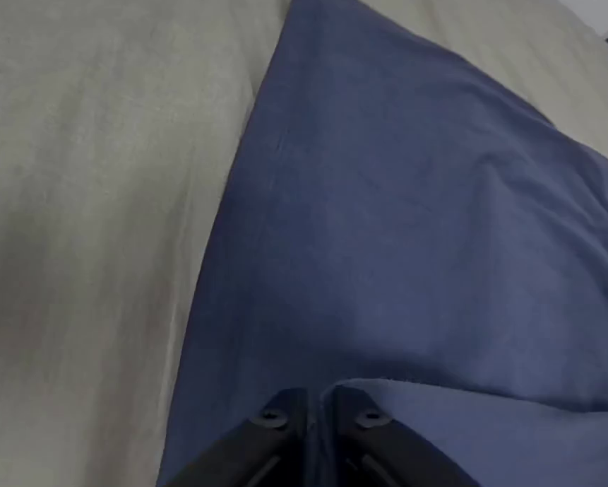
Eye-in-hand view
Prompt: please estimate depth for the spot at pixel (483, 329)
Reply in plain English.
Response: The image puts the spot at pixel (483, 329) at a depth of 175 mm.

Prompt: Looking at this photo, is the spot at pixel (541, 362) farther from the camera than the spot at pixel (524, 104)? Return a boolean.
Response: False

Prompt: If you measured from the camera, would the spot at pixel (430, 1) or the spot at pixel (556, 291) be closer? Reply in plain English.
Response: Out of the spot at pixel (430, 1) and the spot at pixel (556, 291), closest to the camera is the spot at pixel (556, 291).

Prompt: What's the distance to the spot at pixel (111, 82) from the camera position? Reply in plain English.
Response: From the look of it, the spot at pixel (111, 82) is 165 mm from the camera.

Prompt: From this vantage point, how far off is the spot at pixel (392, 172)? Reply in plain English.
Response: The camera sees the spot at pixel (392, 172) at a depth of 196 mm.

Prompt: Straight-line distance, the spot at pixel (541, 362) to the spot at pixel (524, 104)? Reply in plain English.
Response: The straight-line distance between the spot at pixel (541, 362) and the spot at pixel (524, 104) is 205 mm.

